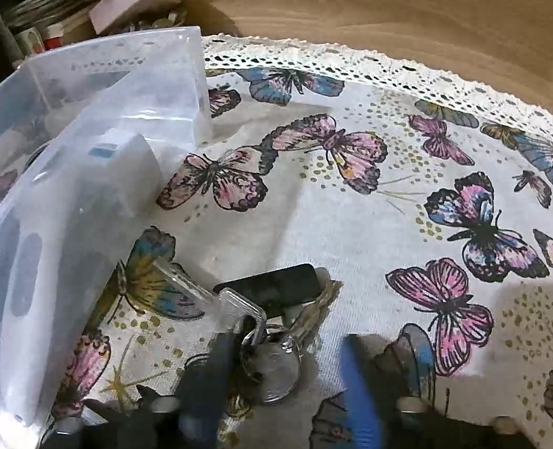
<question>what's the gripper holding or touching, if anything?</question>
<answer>it doesn't seem to be holding anything.</answer>
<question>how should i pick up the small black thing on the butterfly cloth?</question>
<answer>pinch it gently by its long sides</answer>
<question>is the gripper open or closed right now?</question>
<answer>it looks open, with a gap between the blurry dark fingers.</answer>
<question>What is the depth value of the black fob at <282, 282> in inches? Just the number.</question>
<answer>5.1</answer>
